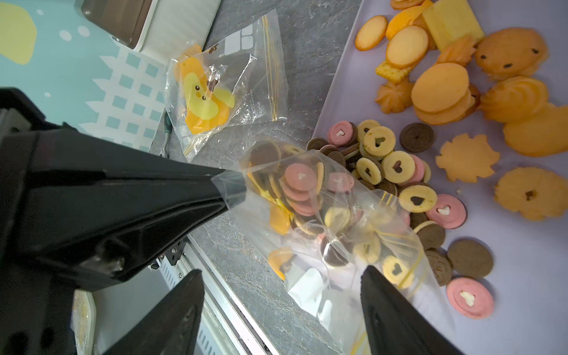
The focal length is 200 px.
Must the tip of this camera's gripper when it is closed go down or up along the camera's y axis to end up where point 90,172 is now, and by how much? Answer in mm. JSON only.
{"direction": "up", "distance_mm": 50}

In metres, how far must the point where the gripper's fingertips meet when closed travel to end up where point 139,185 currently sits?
0.076

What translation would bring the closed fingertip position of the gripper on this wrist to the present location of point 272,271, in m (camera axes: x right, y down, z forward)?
(-0.011, 0.092, 0.211)

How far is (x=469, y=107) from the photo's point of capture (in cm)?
19.1

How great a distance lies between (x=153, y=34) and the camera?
1.388 ft

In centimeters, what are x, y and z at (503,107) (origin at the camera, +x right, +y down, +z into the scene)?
(19.5, -5.2, 17.2)

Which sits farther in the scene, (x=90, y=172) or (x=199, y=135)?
(x=199, y=135)

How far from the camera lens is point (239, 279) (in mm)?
341

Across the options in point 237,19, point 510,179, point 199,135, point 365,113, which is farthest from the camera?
point 237,19

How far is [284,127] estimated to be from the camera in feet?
1.105

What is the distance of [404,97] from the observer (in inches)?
8.98

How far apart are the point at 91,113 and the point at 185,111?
373mm

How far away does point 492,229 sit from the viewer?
7.06 inches

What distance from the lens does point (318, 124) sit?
0.930 feet

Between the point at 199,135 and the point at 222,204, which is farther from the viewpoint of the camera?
the point at 199,135

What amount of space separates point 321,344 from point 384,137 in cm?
24.6

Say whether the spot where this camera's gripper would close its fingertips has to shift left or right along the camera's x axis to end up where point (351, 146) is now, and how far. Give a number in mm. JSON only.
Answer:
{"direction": "right", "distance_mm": 86}

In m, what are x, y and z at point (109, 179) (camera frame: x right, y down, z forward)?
(-0.067, 0.003, 0.078)

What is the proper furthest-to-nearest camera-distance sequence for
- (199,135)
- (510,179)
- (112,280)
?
(199,135)
(510,179)
(112,280)

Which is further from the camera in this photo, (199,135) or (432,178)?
(199,135)

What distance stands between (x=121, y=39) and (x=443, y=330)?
25.00 inches

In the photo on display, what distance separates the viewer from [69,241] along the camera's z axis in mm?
69

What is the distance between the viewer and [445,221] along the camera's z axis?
0.190m

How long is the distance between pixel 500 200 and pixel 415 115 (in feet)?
0.349

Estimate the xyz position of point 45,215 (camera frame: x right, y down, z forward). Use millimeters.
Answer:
(-77, 14, 65)

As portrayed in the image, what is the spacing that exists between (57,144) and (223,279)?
0.346 m

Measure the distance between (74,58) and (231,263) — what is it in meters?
0.608
